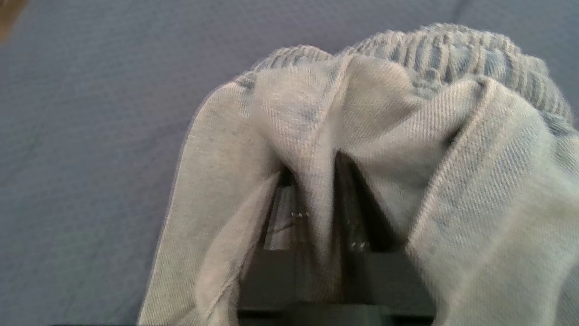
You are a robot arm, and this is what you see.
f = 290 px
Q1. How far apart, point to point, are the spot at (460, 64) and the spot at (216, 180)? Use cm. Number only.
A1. 13.3

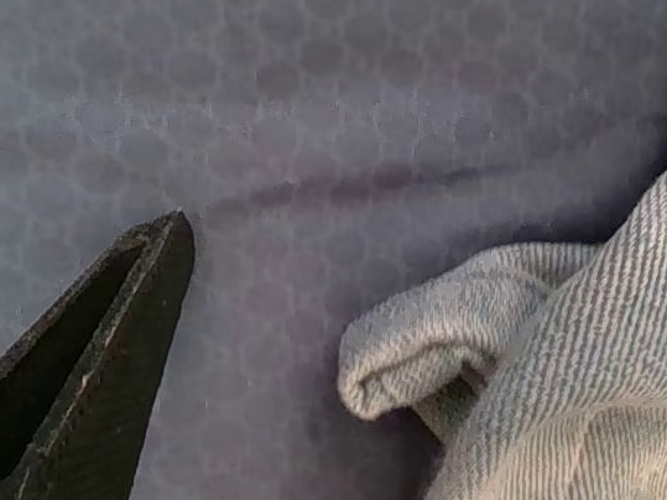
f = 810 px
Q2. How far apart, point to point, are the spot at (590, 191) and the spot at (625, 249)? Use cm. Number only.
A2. 3.0

